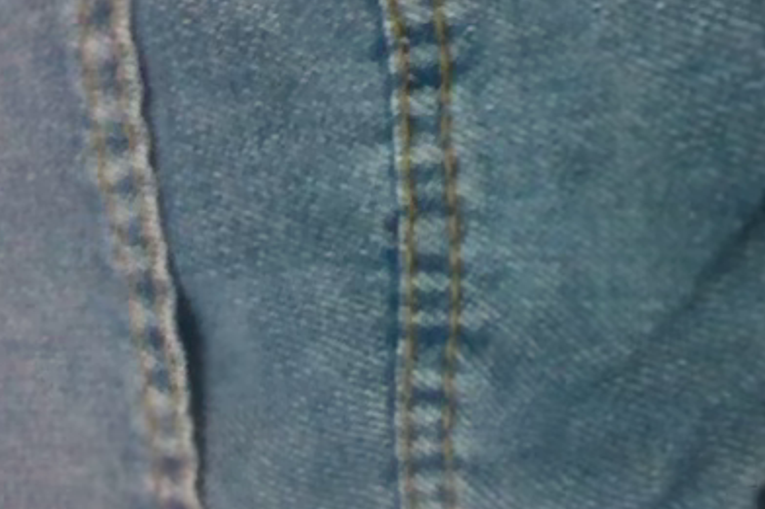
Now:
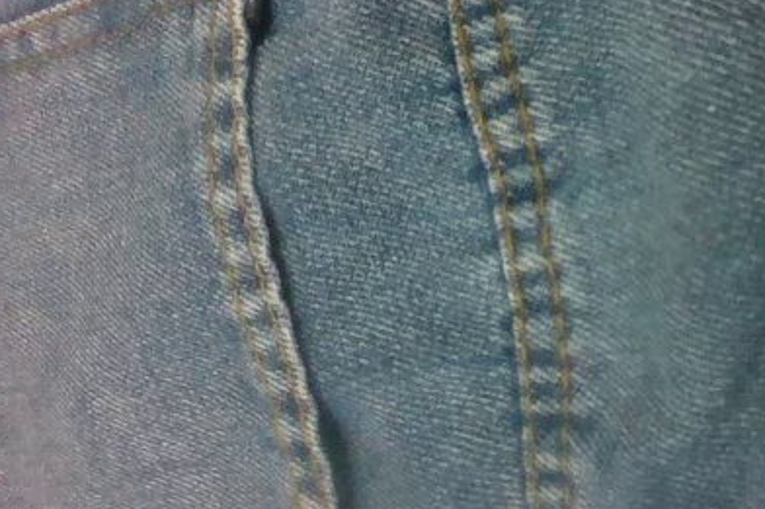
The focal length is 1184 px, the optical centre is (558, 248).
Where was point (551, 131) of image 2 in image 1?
[461, 7]
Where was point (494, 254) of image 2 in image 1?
[386, 144]
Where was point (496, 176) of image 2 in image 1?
[398, 54]
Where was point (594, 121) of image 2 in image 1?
[506, 3]
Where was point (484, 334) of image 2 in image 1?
[365, 232]
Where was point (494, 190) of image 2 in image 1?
[394, 70]
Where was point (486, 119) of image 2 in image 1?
out of view
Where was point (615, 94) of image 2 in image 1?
out of view
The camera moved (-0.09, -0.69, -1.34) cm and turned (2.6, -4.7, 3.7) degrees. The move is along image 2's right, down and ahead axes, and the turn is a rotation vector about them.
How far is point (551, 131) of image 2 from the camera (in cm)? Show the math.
Same point in image 1: (461, 7)
Lens distortion: small
Corrected for the turn = (461, 7) rotated by (-2.6, 4.7, -3.7) degrees = (545, 67)
Disparity in y = 67 - 131 = -64 px
Pixels from centre = 67 - 248 = -181 px
Depth = (focal length · move down - pixels from centre · move ahead) / disparity = (1184 · (-0.69) - (-181) · (-1.34)) / (-64) = (-816.96 - 242.54) / (-64) = -1059.5 / (-64) = 16.6 cm
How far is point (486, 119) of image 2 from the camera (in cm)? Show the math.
Same point in image 1: out of view, so can't triangulate
Depth by eye ≈ 15.9 cm
